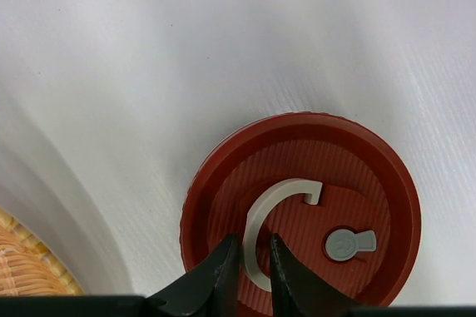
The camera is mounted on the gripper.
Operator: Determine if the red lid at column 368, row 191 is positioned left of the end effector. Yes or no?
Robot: No
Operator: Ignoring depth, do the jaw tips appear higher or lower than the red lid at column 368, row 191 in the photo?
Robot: Lower
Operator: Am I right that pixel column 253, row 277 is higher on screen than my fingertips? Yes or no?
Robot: No
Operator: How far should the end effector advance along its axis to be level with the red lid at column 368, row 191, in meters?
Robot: 0.022
